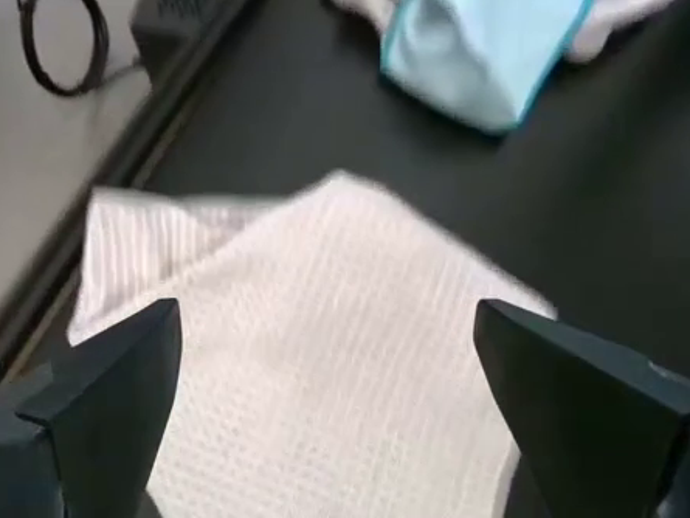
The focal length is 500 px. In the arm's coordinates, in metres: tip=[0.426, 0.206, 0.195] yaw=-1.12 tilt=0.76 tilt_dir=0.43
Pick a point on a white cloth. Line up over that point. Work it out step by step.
White cloth: at (337, 422)
Spot straight below the gripper: (297, 411)
Error right in the picture ≈ 0.022 m
Error up in the picture ≈ -0.005 m
Picture right, in the arm's axes = (cos(yaw), sin(yaw)) = (cos(-1.12), sin(-1.12)) = (0.436, -0.900)
Picture up, in the arm's axes = (-sin(yaw), cos(yaw)) = (0.900, 0.436)
Move = error right · picture right + error up · picture up = 0.022 · (0.436, -0.900) + (-0.005) · (0.900, 0.436) = (0.005, -0.022) m
Goal = tip + move = (0.426, 0.206) + (0.005, -0.022) = (0.431, 0.184) m
Distance to move = √(0.005² + (-0.022)²) = 0.023 m
Lined up before moving (within 0.02 m)? 0.023 ≥ 0.02, so no
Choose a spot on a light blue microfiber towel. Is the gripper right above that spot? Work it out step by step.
Light blue microfiber towel: at (489, 14)
Spot straight below the gripper: (297, 411)
Error right in the picture ≈ 0.122 m
Error up in the picture ≈ 0.235 m
Picture right, in the arm's axes = (cos(yaw), sin(yaw)) = (cos(-1.12), sin(-1.12)) = (0.436, -0.900)
Picture up, in the arm's axes = (-sin(yaw), cos(yaw)) = (0.900, 0.436)
Move = error right · picture right + error up · picture up = 0.122 · (0.436, -0.900) + 0.235 · (0.900, 0.436) = (0.265, -0.007) m
Goal = tip + move = (0.426, 0.206) + (0.265, -0.007) = (0.691, 0.199) m
Distance to move = √(0.265² + (-0.007)²) = 0.265 m
Lined up (within 0.02 m)? 0.265 ≥ 0.02, so no
